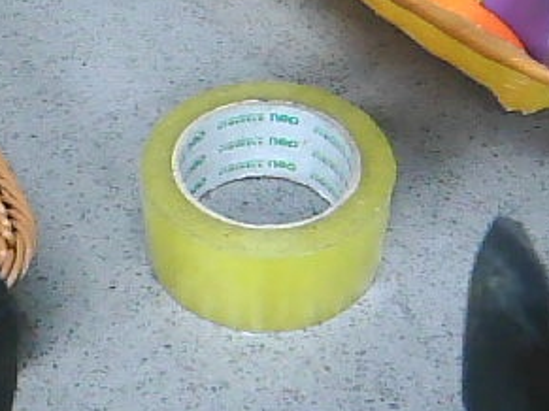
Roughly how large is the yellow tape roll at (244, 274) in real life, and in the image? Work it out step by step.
Real size ≈ 10.0 cm
Opposite edges: (144, 205), (387, 205)
Size in pixels = 387 - 144 = 243 px
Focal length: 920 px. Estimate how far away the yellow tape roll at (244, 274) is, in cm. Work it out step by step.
Distance = focal length · real size / size in pixels = 920 · 10.0 / 243 = 37.9 cm
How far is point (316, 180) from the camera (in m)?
0.449
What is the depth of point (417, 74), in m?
0.522
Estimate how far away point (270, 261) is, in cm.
36.0
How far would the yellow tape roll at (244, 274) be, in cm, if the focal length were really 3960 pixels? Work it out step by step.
Distance = focal length · real size / size in pixels = 3960 · 10.0 / 243 = 163.0 cm
